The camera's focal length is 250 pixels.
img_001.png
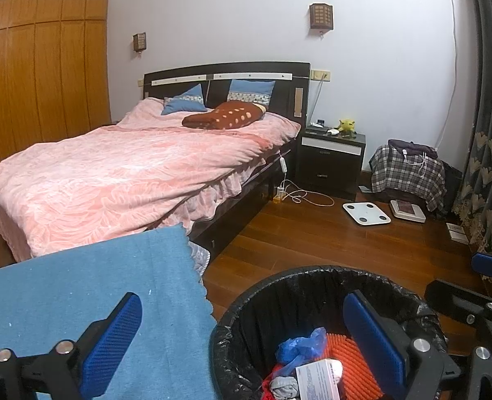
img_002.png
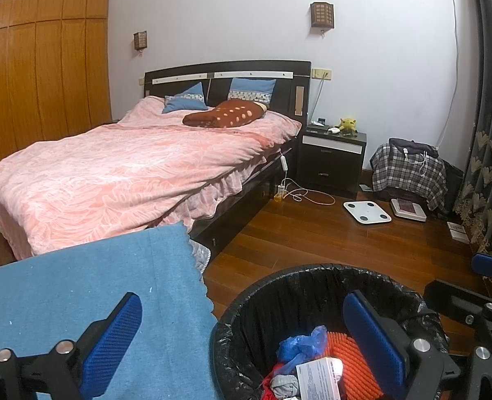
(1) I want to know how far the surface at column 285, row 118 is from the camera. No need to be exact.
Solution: 203 cm
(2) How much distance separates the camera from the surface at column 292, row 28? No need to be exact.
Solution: 181 cm
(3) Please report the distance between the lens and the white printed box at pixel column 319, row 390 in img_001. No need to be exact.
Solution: 29 cm
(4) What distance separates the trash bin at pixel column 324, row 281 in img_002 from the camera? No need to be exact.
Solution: 42 cm
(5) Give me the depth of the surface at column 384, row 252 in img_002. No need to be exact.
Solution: 126 cm
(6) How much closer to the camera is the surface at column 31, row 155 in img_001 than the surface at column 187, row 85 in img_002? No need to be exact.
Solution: 117 cm
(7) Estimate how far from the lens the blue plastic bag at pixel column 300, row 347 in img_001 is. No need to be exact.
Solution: 35 cm
